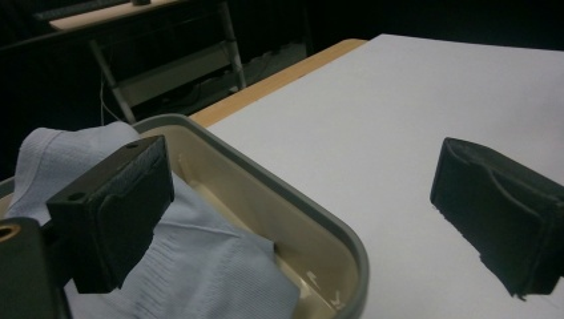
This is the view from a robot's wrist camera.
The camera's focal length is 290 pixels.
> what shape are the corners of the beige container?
Rounded
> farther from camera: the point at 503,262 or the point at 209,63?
The point at 209,63.
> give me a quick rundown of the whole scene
An open gripper with two dark fingers is over a table with a white surface and a wooden edge. On the left, a beige bin with a grey rim has a crumpled light blue cloth in it. The background is dark, with some kind of metal-legged frame or furniture.
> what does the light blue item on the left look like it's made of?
It looks like woven fabric.
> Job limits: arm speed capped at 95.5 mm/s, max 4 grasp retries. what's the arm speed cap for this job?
95.5 mm/s
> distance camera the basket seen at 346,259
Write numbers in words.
One hundred sixty-five millimetres.
